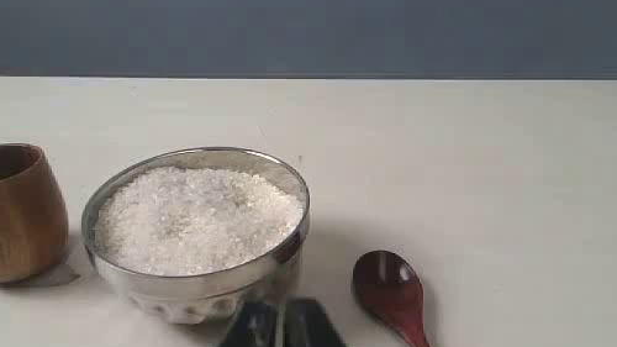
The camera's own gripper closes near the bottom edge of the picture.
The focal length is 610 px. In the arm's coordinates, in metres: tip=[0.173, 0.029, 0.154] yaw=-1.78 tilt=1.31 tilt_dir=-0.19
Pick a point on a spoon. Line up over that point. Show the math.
Spoon: at (389, 290)
Spot straight below the gripper: below the image
Error right in the image ~ 0.055 m
Error up in the image ~ 0.183 m
Image right, in the arm's axes = (cos(yaw), sin(yaw)) = (cos(-1.78), sin(-1.78)) = (-0.208, -0.978)
Image up, in the arm's axes = (-sin(yaw), cos(yaw)) = (0.978, -0.208)
Move = error right * image right + error up * image up = 0.055 * (-0.208, -0.978) + 0.183 * (0.978, -0.208) = (0.168, -0.092) m
Goal = tip + move = (0.173, 0.029) + (0.168, -0.092) = (0.341, -0.063) m
Distance to move = sqrt(0.168**2 + (-0.092)**2) = 0.192 m
Already lined up (within 0.02 m)? 0.192 >= 0.02, so no
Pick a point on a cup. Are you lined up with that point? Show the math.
Cup: at (3, 208)
Spot straight below the gripper: below the image
Error right in the image ~ -0.179 m
Error up in the image ~ 0.217 m
Image right, in the arm's axes = (cos(yaw), sin(yaw)) = (cos(-1.78), sin(-1.78)) = (-0.208, -0.978)
Image up, in the arm's axes = (-sin(yaw), cos(yaw)) = (0.978, -0.208)
Move = error right * image right + error up * image up = -0.179 * (-0.208, -0.978) + 0.217 * (0.978, -0.208) = (0.249, 0.130) m
Goal = tip + move = (0.173, 0.029) + (0.249, 0.130) = (0.422, 0.159) m
Distance to move = sqrt(0.249**2 + 0.130**2) = 0.281 m
Lined up (within 0.02 m)? 0.281 >= 0.02, so no
